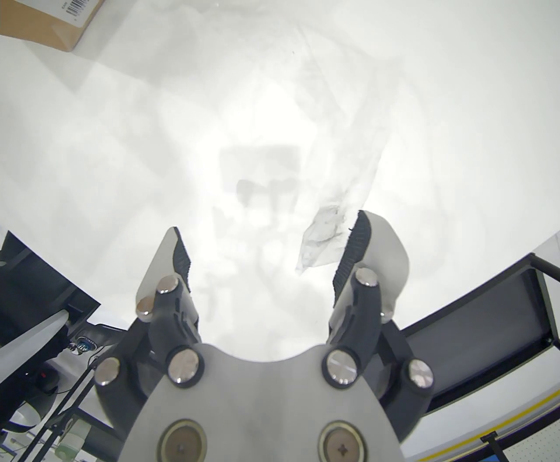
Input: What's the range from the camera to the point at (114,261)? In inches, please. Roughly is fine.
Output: 9 in.
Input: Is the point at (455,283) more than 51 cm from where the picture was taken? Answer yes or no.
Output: No.
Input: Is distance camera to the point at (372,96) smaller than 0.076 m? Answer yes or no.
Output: No.
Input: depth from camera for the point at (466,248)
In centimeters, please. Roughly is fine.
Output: 20 cm.
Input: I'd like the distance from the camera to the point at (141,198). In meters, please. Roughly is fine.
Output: 0.20 m.
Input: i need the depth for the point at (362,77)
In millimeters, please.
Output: 148 mm.
